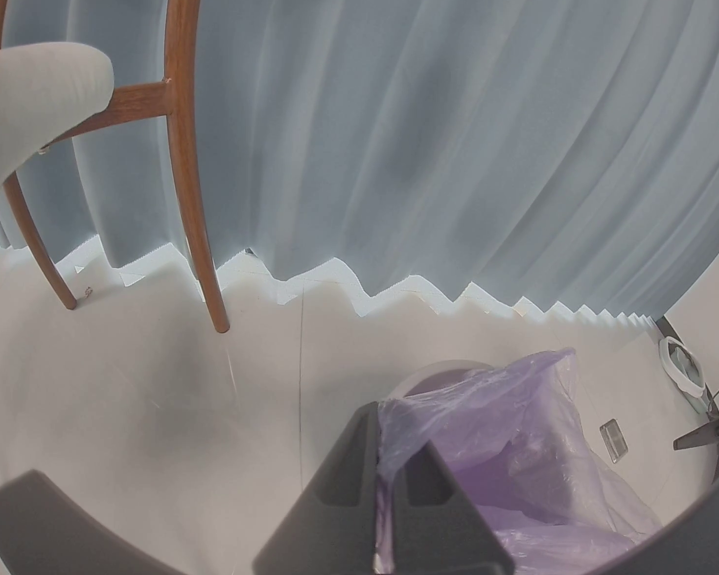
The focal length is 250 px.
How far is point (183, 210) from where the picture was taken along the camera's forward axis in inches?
10.07

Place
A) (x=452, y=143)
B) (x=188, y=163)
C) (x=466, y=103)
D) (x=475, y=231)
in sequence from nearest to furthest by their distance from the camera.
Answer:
(x=188, y=163) < (x=466, y=103) < (x=452, y=143) < (x=475, y=231)

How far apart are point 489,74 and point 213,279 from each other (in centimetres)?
48.1

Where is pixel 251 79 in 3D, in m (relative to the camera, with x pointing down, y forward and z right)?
(-0.309, 0.297, -0.168)

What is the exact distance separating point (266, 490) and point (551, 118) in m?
0.750

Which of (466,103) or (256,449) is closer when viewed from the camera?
(466,103)

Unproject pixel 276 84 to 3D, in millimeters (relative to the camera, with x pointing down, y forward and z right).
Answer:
(-290, 294, -124)

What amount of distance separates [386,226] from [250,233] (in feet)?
0.930

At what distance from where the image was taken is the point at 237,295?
1.660ft

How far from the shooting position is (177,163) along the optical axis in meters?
0.211

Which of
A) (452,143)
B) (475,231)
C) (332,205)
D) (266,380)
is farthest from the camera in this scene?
(475,231)

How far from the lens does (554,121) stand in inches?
12.42

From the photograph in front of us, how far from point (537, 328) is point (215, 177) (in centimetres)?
92.7

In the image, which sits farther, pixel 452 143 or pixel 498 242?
pixel 498 242

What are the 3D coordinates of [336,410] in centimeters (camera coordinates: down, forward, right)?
(20.8, 41.0, -4.1)

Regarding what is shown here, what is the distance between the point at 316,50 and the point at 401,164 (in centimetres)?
21.8

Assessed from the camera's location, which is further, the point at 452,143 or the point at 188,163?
the point at 452,143

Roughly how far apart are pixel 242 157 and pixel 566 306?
1169 millimetres

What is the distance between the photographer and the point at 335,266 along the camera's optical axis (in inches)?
25.15

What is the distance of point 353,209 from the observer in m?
0.506

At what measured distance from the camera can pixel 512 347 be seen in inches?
24.30

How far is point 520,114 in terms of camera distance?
1.142 ft

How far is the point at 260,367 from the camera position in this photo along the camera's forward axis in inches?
16.64
